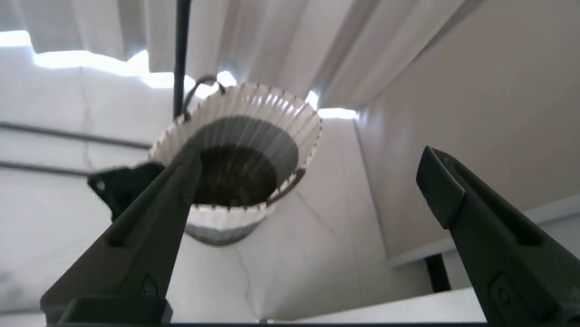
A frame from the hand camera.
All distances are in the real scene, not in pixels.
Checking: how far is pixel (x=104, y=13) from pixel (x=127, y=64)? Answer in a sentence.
A string stretched from pixel (x=104, y=13) to pixel (x=127, y=64) would measure 22.4 cm.
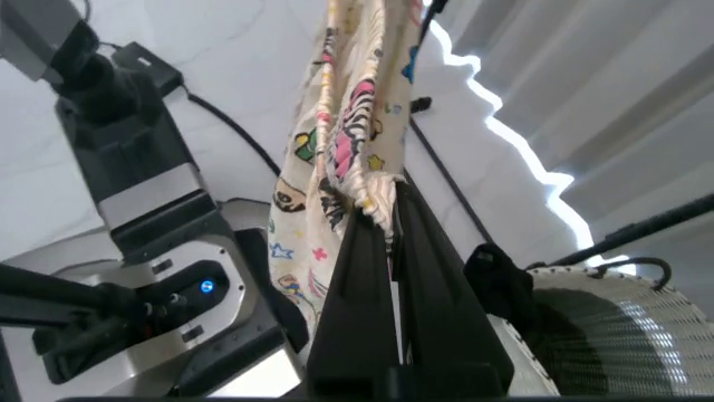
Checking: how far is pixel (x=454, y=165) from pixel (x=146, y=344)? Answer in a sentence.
A string stretched from pixel (x=454, y=165) to pixel (x=146, y=344) would measure 111.0 cm.
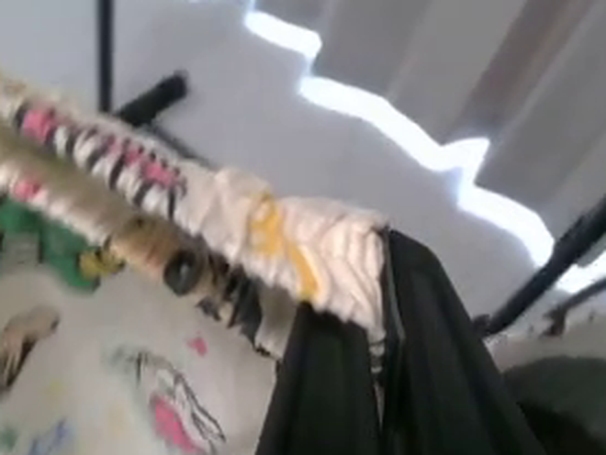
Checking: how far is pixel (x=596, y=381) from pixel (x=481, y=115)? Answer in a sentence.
A string stretched from pixel (x=596, y=381) to pixel (x=481, y=115) would measure 58.0 cm.
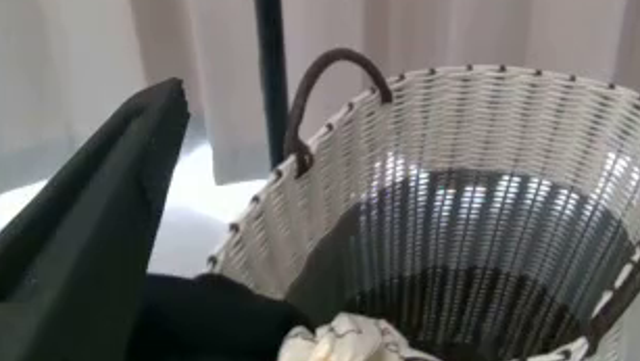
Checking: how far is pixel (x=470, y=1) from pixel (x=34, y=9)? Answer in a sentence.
A string stretched from pixel (x=470, y=1) to pixel (x=34, y=9) would measure 71.9 cm.
